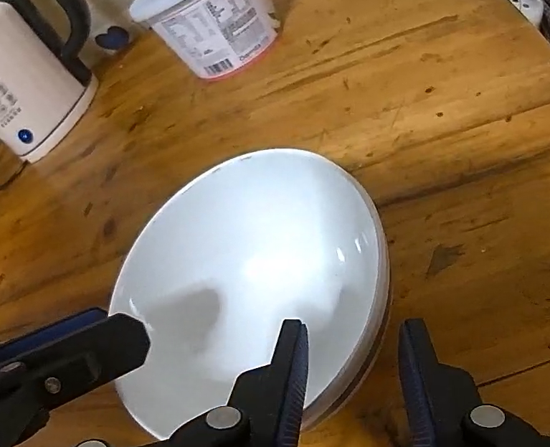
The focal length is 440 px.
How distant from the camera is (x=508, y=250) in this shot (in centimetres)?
16.3

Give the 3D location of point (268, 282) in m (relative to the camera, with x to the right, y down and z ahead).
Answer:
(-0.003, 0.024, 0.178)

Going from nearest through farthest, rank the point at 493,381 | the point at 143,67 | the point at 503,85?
the point at 493,381
the point at 503,85
the point at 143,67

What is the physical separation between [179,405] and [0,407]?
0.240ft

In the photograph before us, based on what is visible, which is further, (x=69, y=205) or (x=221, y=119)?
(x=69, y=205)

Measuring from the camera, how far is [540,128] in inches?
7.29

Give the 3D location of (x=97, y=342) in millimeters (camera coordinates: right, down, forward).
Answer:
(-58, 37, 130)

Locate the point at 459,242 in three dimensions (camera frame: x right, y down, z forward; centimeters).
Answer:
(7.8, 0.9, 17.7)

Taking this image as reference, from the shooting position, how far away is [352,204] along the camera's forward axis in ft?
0.466

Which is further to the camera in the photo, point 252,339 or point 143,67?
point 143,67

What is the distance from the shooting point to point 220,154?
297mm

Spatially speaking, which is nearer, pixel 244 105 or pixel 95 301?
pixel 95 301

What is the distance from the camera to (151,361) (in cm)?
16.5

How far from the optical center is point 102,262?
0.300 m

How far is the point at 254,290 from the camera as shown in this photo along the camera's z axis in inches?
7.08

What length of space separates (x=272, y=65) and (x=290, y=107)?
65mm

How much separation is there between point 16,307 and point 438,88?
371 millimetres

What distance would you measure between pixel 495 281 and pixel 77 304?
26.6 cm

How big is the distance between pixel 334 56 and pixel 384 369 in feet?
0.738

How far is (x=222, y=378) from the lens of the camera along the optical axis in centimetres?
16.8

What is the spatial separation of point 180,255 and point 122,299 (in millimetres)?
31

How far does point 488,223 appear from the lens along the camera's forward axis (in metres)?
0.174

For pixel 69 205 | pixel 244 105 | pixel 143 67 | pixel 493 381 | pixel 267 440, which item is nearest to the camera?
pixel 267 440
